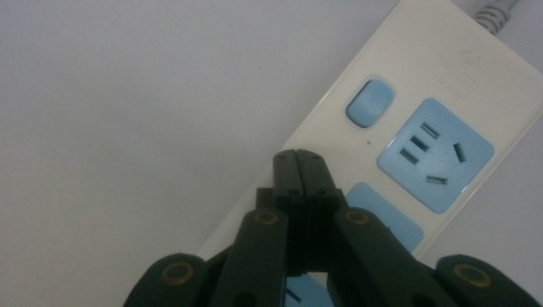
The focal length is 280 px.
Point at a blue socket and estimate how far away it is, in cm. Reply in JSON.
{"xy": [434, 154], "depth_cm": 10.9}
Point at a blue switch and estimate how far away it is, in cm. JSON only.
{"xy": [370, 101], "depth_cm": 10.8}
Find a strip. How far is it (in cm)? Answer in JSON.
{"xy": [448, 70], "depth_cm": 10.8}
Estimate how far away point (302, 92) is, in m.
0.14
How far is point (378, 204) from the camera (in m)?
0.11
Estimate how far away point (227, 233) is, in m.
0.11
